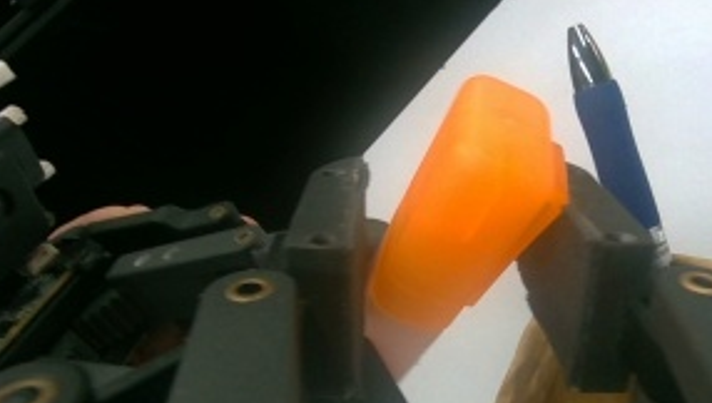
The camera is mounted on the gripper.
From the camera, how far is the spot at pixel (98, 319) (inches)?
about 5.9 in
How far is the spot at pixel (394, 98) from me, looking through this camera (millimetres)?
about 869 mm
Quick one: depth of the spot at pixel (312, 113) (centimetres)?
about 84.4 cm
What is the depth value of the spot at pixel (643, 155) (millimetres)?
about 273 mm
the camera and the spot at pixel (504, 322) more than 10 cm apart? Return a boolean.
true
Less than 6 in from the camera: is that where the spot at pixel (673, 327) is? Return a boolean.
true
